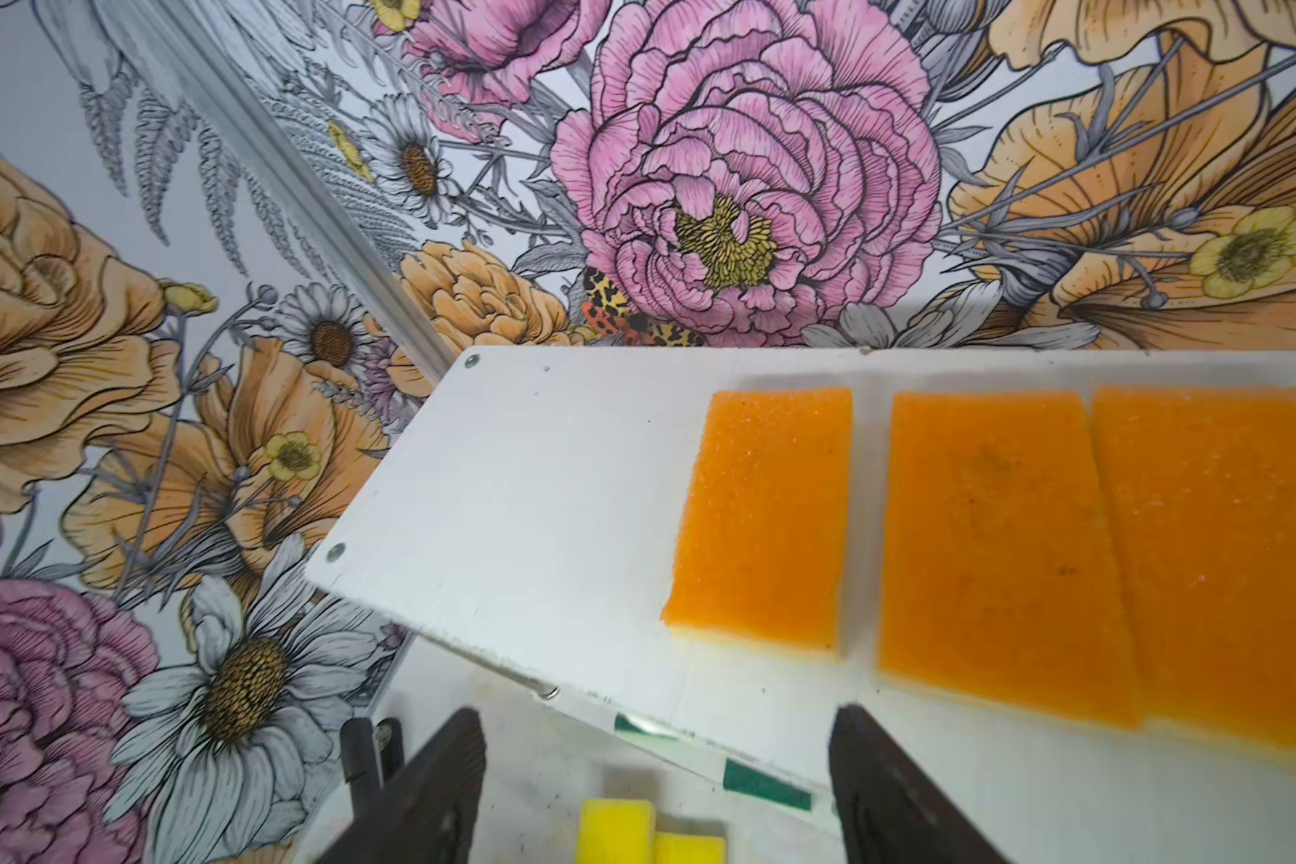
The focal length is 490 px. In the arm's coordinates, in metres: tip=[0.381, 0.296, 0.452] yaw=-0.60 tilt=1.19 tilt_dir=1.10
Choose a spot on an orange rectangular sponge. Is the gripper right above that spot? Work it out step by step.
Orange rectangular sponge: pixel (760, 547)
Where the gripper would land: (743, 803)
Error right in the picture: about 0.021 m
Error up in the picture: about 0.077 m
Picture right, in the arm's axes = (cos(yaw), sin(yaw)) = (cos(-0.60), sin(-0.60)) = (0.825, -0.565)
Picture up, in the arm's axes = (-sin(yaw), cos(yaw)) = (0.565, 0.825)
Move = error right * picture right + error up * picture up = 0.021 * (0.825, -0.565) + 0.077 * (0.565, 0.825) = (0.061, 0.052) m
New position = tip + move = (0.381, 0.296) + (0.061, 0.052) = (0.442, 0.348) m
Distance to move = sqrt(0.061^2 + 0.052^2) = 0.080 m
Lined up (within 0.02 m)? 0.080 >= 0.02, so no
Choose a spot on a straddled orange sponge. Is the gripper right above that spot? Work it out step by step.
Straddled orange sponge: pixel (1234, 472)
Where the gripper would land: (743, 803)
Error right in the picture: about 0.173 m
Error up in the picture: about 0.073 m
Picture right, in the arm's axes = (cos(yaw), sin(yaw)) = (cos(-0.60), sin(-0.60)) = (0.825, -0.565)
Picture up, in the arm's axes = (-sin(yaw), cos(yaw)) = (0.565, 0.825)
Move = error right * picture right + error up * picture up = 0.173 * (0.825, -0.565) + 0.073 * (0.565, 0.825) = (0.184, -0.038) m
New position = tip + move = (0.381, 0.296) + (0.184, -0.038) = (0.565, 0.258) m
Distance to move = sqrt(0.184^2 + (-0.038)^2) = 0.188 m
Lined up (within 0.02 m)? 0.188 >= 0.02, so no
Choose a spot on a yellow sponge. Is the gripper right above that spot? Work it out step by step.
Yellow sponge: pixel (615, 822)
Where the gripper would land: (743, 803)
Error right in the picture: about -0.167 m
Error up in the picture: about 0.026 m, ignoring height (the point only appears below the landing spot because of the viewpoint)
Picture right, in the arm's axes = (cos(yaw), sin(yaw)) = (cos(-0.60), sin(-0.60)) = (0.825, -0.565)
Picture up, in the arm's axes = (-sin(yaw), cos(yaw)) = (0.565, 0.825)
Move = error right * picture right + error up * picture up = -0.167 * (0.825, -0.565) + 0.026 * (0.565, 0.825) = (-0.123, 0.116) m
New position = tip + move = (0.381, 0.296) + (-0.123, 0.116) = (0.258, 0.412) m
Distance to move = sqrt((-0.123)^2 + 0.116^2) = 0.169 m
Lined up (within 0.02 m)? 0.169 >= 0.02, so no
